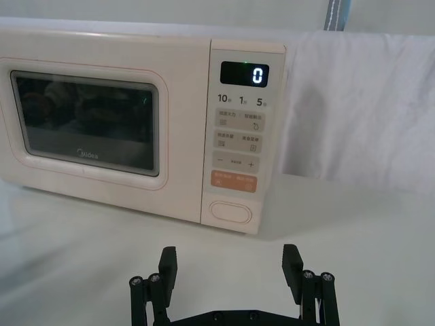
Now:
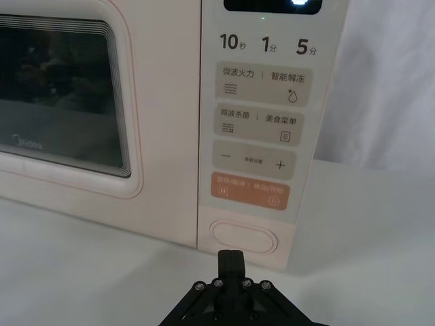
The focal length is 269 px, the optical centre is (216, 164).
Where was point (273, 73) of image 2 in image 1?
[245, 114]
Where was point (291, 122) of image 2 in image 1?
[256, 140]
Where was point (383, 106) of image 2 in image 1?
[333, 135]
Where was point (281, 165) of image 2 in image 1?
[251, 164]
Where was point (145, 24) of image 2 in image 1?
[177, 87]
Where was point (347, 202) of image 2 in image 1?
[304, 200]
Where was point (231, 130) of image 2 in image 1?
[223, 145]
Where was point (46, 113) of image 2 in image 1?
[106, 134]
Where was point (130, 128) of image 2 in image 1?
[162, 144]
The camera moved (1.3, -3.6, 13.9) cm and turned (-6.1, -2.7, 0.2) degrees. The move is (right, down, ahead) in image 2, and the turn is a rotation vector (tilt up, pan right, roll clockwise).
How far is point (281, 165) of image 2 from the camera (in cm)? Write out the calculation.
In image 1: (251, 164)
Lens distortion: small
Corrected for the turn = (251, 164) rotated by (6.1, 2.7, -0.2) degrees = (264, 135)
Shift in y = 135 - 165 = -30 px
Pixels from centre = 135 - 164 = -29 px
Depth = (focal length * move down - pixels from centre * move ahead) / shift = (269 * (-3.6) - (-29) * 13.9) / (-30) = (-968.4 - (-403.1)) / (-30) = -565.3 / (-30) = 18.8 cm
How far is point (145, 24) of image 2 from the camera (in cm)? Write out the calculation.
In image 1: (177, 87)
Lens distortion: small
Corrected for the turn = (177, 87) rotated by (6.1, 2.7, -0.2) degrees = (188, 56)
Shift in x = 188 - 145 = 43 px
Pixels from centre = 188 - 216 = -28 px
Depth = (focal length * move right - pixels from centre * move ahead) / shift = (269 * 1.3 - (-28) * 13.9) / 43 = (349.7 - (-389.2)) / 43 = 738.9 / 43 = 17.2 cm
